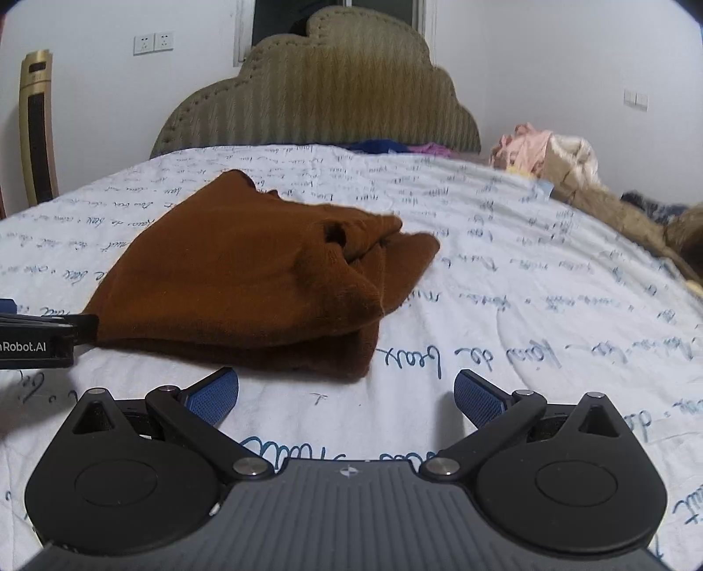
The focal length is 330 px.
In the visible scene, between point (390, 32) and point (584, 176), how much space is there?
134.7 cm

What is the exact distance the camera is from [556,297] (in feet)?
0.791

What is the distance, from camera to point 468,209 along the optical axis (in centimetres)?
42.8

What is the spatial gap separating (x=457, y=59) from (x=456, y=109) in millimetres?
382

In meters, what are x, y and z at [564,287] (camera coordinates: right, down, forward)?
(0.201, -0.006, 0.254)

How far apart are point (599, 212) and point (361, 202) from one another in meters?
0.405

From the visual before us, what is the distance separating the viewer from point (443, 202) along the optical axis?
0.460 metres

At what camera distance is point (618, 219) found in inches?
15.40

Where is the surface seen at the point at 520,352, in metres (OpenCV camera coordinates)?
(0.110, 0.037, 0.185)

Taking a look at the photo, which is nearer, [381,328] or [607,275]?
[381,328]

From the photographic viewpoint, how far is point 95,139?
3.000 feet

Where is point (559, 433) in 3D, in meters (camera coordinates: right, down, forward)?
(0.051, 0.033, 0.061)

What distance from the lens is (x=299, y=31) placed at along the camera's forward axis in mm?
1209

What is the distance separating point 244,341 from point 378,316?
63mm

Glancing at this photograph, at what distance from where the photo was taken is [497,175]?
651mm

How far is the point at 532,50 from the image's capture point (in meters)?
1.554

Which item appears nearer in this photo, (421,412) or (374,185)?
(421,412)

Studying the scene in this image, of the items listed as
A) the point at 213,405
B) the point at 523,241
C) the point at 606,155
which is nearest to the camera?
the point at 213,405

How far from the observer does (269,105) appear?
124.9 centimetres

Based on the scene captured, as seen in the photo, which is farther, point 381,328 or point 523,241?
point 523,241

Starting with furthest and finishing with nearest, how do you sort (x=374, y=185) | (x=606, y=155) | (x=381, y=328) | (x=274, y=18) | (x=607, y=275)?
(x=606, y=155), (x=274, y=18), (x=374, y=185), (x=607, y=275), (x=381, y=328)

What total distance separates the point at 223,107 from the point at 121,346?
1334 mm

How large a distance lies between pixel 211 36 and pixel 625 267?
5.145 feet
